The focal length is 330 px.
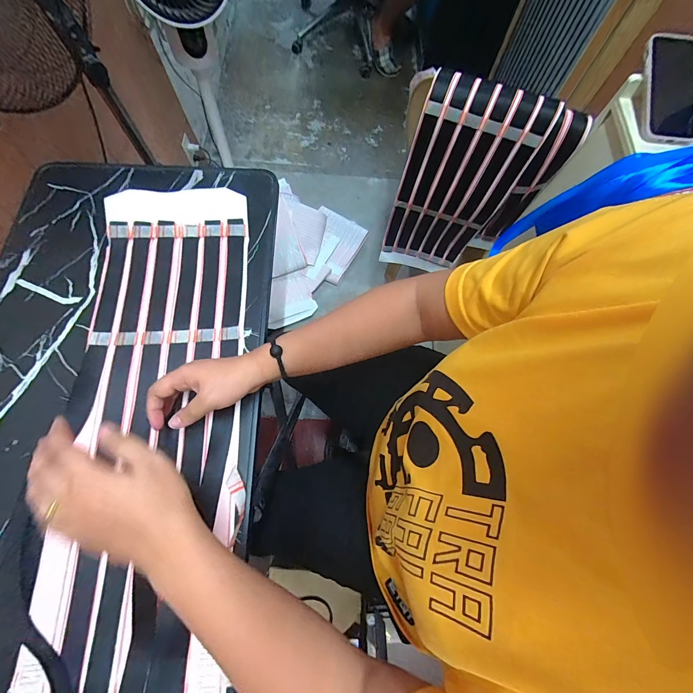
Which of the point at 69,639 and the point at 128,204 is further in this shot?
the point at 128,204

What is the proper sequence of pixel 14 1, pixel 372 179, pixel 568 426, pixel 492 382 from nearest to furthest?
1. pixel 568 426
2. pixel 492 382
3. pixel 14 1
4. pixel 372 179

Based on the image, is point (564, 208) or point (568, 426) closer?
point (568, 426)

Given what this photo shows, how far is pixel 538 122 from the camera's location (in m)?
0.550

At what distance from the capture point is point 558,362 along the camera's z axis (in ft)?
0.721

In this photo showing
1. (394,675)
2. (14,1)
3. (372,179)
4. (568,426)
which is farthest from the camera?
(372,179)

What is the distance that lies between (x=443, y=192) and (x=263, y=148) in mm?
1164

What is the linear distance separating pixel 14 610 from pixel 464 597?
1.534 ft

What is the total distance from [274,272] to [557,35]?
1.377 meters

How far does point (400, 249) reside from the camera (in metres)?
0.922

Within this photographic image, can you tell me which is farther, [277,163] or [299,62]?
[299,62]

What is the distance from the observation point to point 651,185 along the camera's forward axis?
0.432 meters

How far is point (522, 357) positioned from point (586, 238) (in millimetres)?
93

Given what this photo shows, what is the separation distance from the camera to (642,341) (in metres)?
0.187

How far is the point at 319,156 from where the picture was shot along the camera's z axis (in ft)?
5.046

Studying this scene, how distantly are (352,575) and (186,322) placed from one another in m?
0.470

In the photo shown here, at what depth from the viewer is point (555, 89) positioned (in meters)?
1.282

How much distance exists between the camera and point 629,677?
14.5cm

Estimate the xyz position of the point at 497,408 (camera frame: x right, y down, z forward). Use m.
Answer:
(0.114, 0.047, 0.248)

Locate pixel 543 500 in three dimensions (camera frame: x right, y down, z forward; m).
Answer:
(0.122, 0.095, 0.204)

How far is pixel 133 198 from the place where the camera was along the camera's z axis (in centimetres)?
50.6

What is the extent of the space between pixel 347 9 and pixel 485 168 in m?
1.932

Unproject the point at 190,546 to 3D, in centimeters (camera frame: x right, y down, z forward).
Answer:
(-12.4, 15.9, 26.2)
